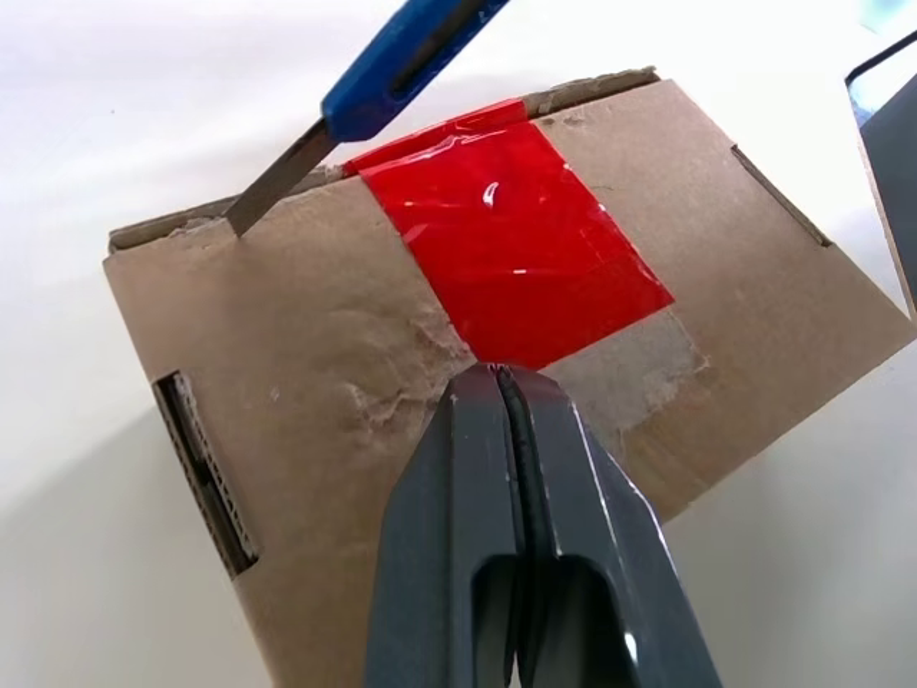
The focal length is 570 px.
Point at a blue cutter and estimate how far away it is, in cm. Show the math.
Position in the image: (427, 32)
Edge pixels: (337, 82), (382, 127)
Span in the image = √((382 − 337)² + (127 − 82)²) = 64 px
Physical span ≈ 1.0 cm
Distance = focal length × physical span / span in the image = 570 × 1.0 / 64 = 8.9 cm
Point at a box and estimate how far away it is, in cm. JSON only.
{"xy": [301, 347], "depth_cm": 10.7}
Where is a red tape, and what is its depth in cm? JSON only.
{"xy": [533, 271], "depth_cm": 12.5}
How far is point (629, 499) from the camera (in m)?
0.06
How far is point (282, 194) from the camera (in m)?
0.12
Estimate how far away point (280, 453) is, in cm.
9.7
